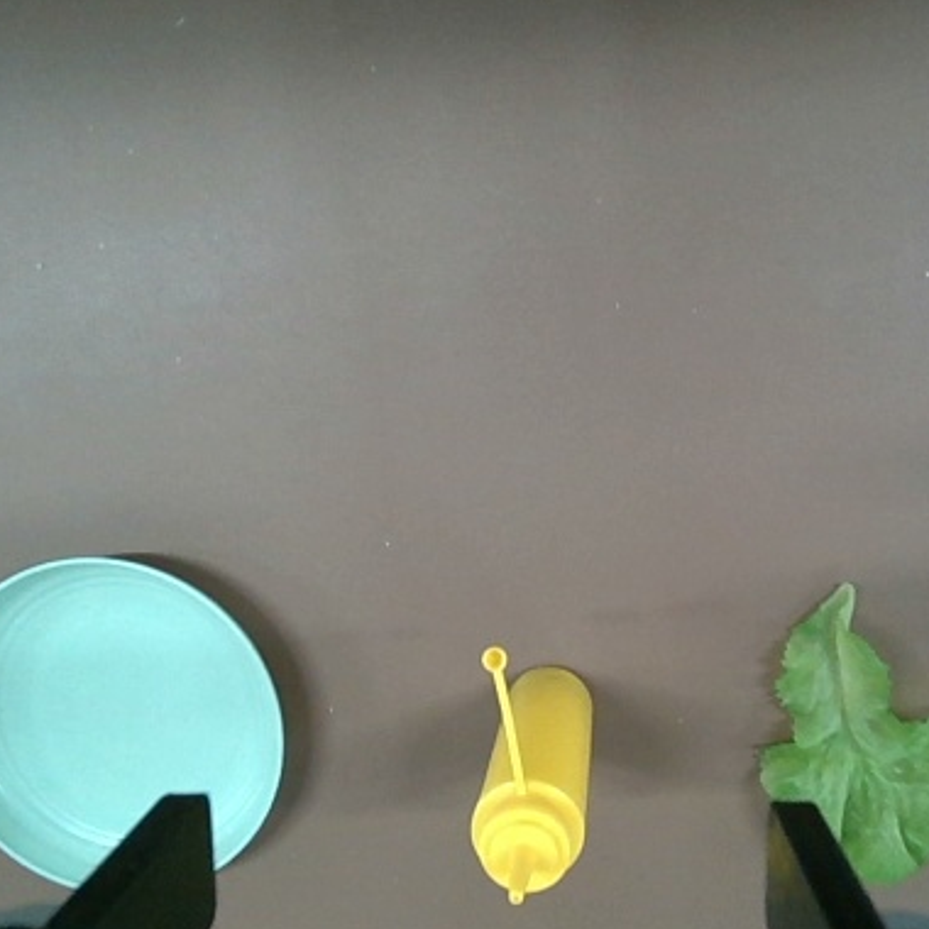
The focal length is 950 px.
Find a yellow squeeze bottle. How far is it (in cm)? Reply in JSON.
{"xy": [531, 815], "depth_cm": 38.4}
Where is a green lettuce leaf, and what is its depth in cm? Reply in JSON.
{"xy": [900, 785], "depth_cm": 51.5}
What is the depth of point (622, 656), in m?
0.52
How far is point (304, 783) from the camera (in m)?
0.55
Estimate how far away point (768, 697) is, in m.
0.52
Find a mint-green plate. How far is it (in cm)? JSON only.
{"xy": [101, 693], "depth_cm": 53.8}
